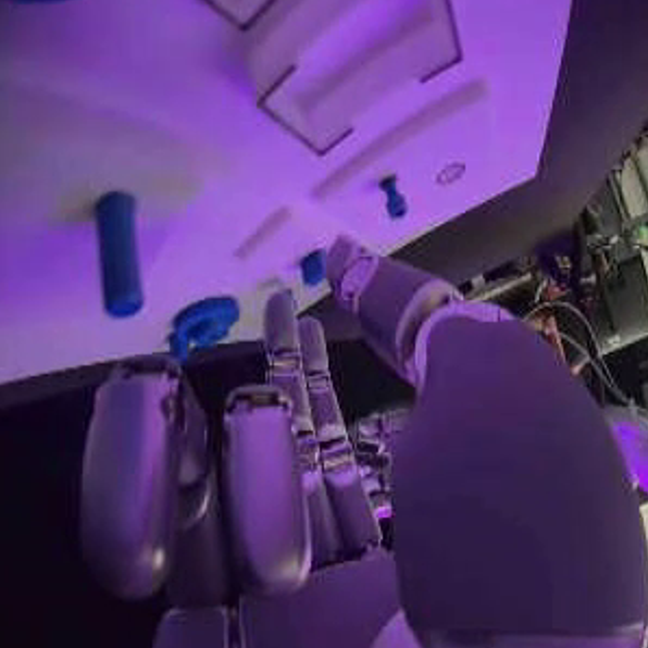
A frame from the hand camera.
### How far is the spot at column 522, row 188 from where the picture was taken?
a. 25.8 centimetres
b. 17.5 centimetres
a

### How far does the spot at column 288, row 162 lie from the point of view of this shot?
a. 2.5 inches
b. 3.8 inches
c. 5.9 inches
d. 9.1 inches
c

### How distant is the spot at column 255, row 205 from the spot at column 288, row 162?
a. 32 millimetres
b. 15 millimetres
a

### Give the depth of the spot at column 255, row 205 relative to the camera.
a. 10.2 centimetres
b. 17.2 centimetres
b

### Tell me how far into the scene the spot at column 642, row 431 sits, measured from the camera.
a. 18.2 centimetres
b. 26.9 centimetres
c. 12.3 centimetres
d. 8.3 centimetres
b

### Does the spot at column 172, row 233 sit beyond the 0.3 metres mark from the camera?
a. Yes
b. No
b

